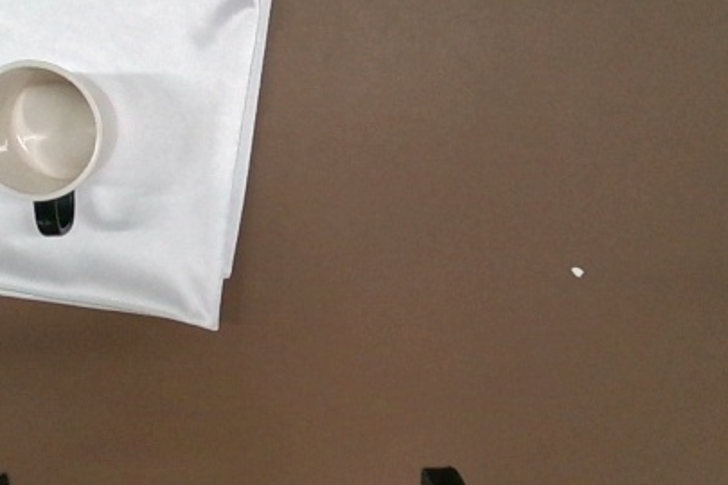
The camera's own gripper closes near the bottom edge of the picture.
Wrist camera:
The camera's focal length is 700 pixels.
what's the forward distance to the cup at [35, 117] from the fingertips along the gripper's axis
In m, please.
0.405 metres
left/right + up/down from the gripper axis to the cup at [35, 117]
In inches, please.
6.6 inches to the left, 4.0 inches up
